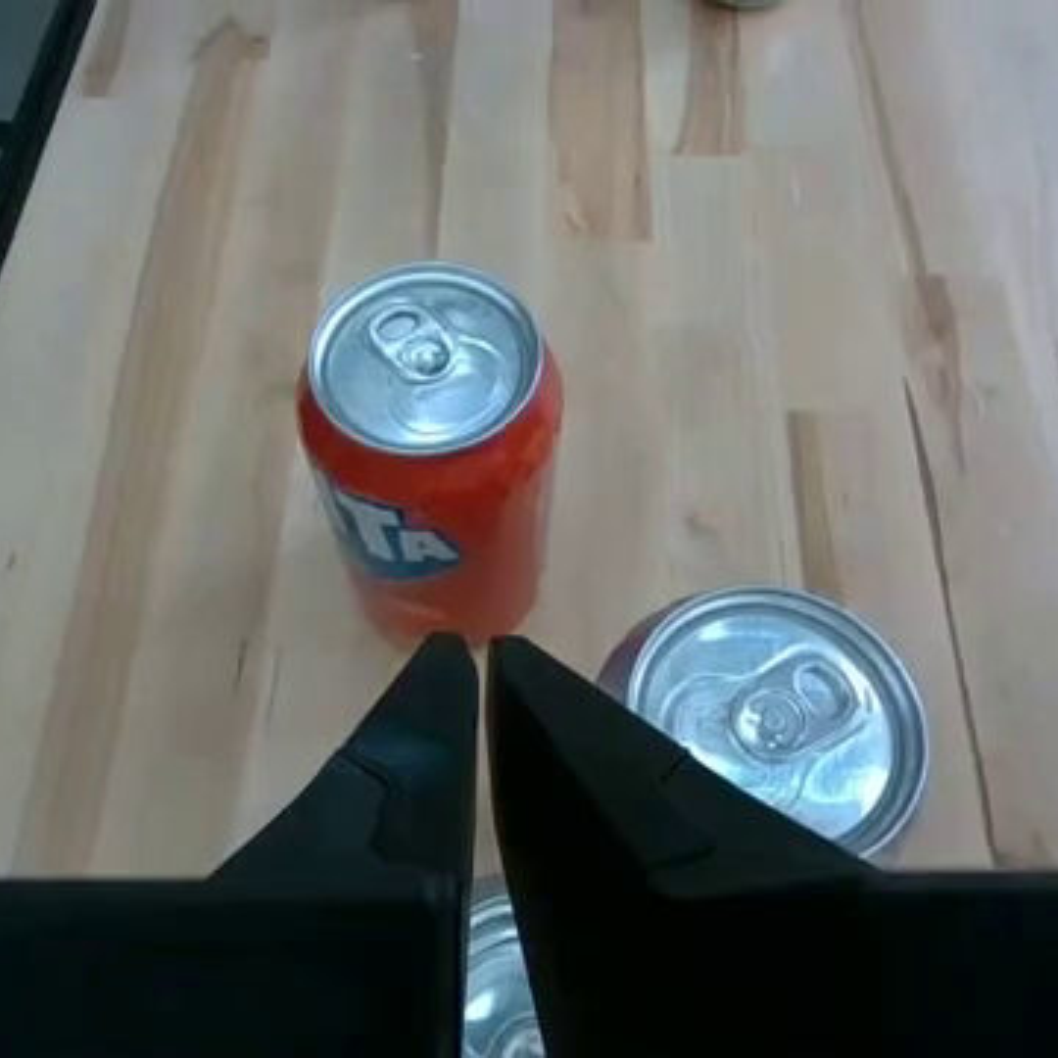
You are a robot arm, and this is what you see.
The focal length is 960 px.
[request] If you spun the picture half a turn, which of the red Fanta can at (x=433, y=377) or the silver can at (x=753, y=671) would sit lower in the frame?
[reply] The red Fanta can
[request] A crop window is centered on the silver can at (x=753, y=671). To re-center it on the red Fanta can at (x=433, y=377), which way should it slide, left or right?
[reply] Left
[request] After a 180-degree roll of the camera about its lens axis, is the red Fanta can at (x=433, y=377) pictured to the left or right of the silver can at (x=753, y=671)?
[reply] Right
